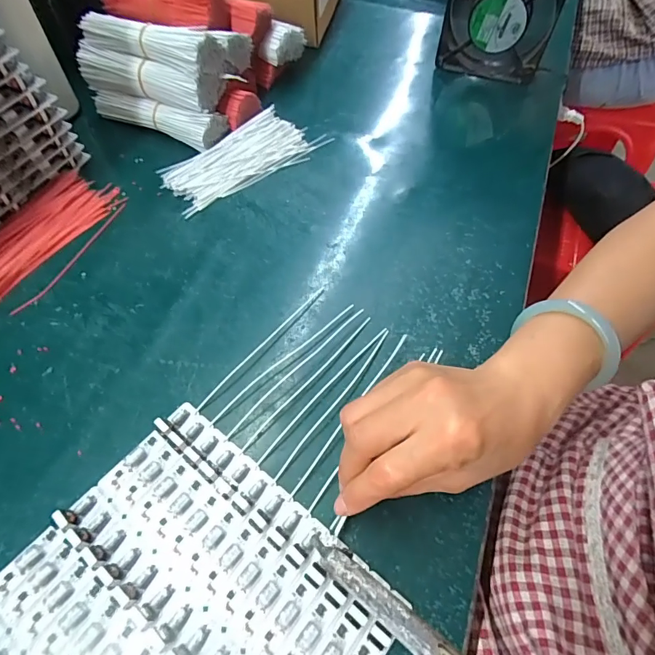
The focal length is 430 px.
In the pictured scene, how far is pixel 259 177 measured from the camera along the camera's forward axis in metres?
0.43

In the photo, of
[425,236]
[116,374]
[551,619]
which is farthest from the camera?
[425,236]

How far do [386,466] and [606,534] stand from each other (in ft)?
0.53

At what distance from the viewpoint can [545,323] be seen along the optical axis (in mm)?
286

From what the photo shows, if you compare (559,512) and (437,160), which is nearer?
(559,512)

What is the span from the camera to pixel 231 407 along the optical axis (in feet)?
1.00

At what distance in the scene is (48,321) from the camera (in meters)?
0.34

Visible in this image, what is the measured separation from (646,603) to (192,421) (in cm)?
28.8

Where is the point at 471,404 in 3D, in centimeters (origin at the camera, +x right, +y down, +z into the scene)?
(7.6, 4.0, 22.4)

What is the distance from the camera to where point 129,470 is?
27.7 centimetres

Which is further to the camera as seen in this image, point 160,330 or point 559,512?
point 160,330

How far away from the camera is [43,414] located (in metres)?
0.30

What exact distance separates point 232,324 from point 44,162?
261mm

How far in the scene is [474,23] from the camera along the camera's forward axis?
478 millimetres

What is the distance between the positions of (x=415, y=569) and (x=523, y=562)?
3.20 inches

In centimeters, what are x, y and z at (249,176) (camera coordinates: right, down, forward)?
(-7.8, -15.2, 43.0)

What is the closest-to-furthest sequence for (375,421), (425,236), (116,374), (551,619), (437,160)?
1. (375,421)
2. (551,619)
3. (116,374)
4. (425,236)
5. (437,160)

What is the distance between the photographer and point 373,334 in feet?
1.10

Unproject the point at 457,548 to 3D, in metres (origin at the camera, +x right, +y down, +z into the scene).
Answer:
(0.078, 0.133, 0.256)

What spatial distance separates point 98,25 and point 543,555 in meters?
0.61

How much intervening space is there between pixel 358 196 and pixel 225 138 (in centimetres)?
16.0

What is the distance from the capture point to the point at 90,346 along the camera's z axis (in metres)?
0.33

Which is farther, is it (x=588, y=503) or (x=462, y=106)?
(x=462, y=106)
